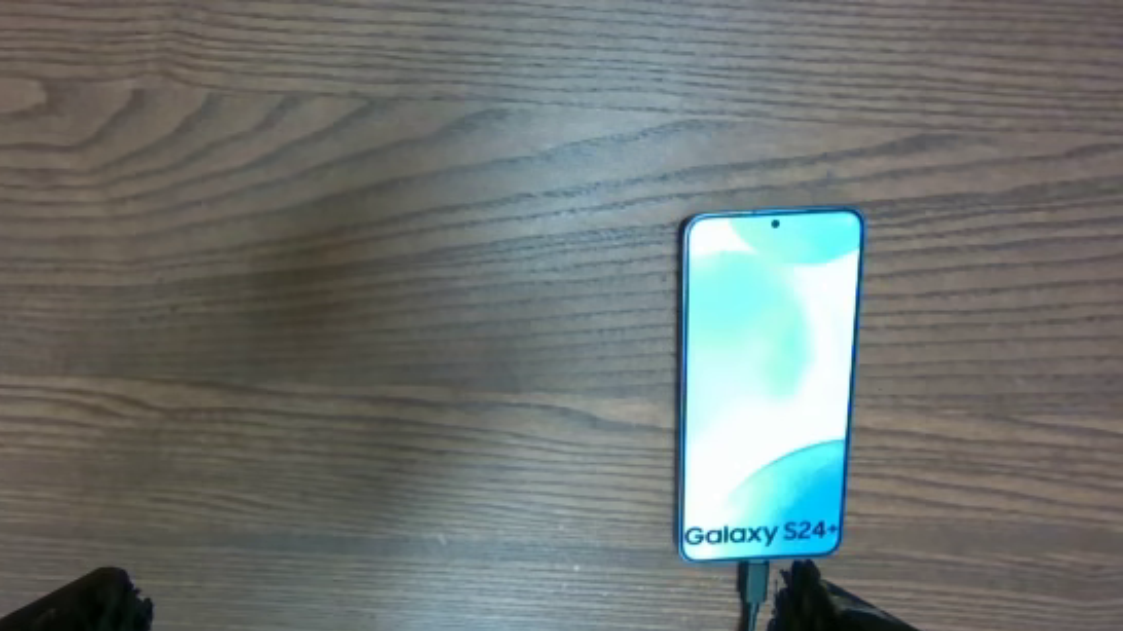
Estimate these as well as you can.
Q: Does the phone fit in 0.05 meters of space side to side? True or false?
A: False
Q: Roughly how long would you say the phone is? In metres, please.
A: 0.156
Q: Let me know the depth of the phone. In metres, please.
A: 0.277
